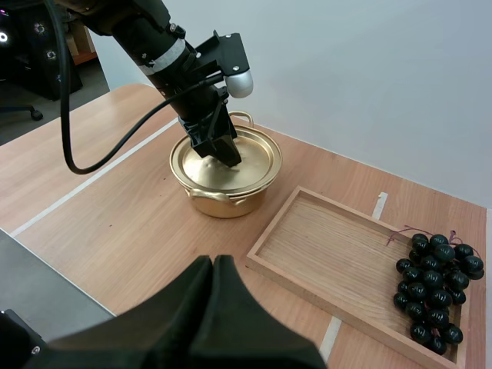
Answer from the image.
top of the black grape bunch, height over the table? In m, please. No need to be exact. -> The top of the black grape bunch is 0.07 metres above the table.
